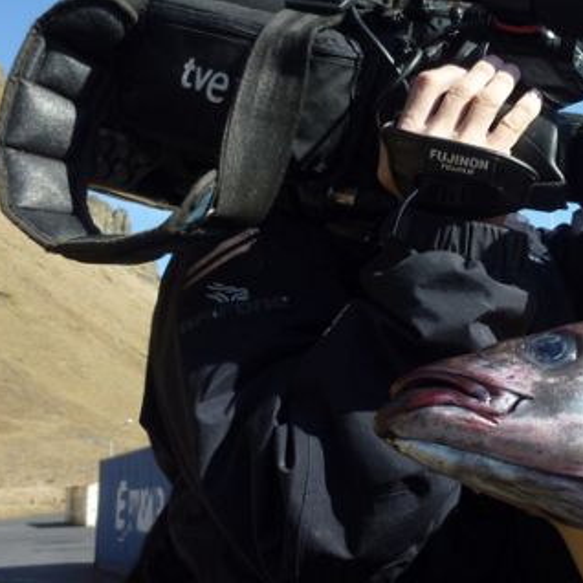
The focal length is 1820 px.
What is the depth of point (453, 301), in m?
1.33
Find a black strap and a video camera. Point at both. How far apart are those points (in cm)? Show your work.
Black strap: at (266, 116), depth ≈ 142.3 cm
Video camera: at (334, 87), depth ≈ 147.8 cm
Gap in the image plane ≈ 5.5 cm
Depth gap = 147.8 - 142.3 = 5.5 cm
Total distance = √(gap in the image plane² + depth gap²) = √(5.5² + 5.5²) = 7.8 cm
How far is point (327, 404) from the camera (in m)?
1.36
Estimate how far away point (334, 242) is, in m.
1.56
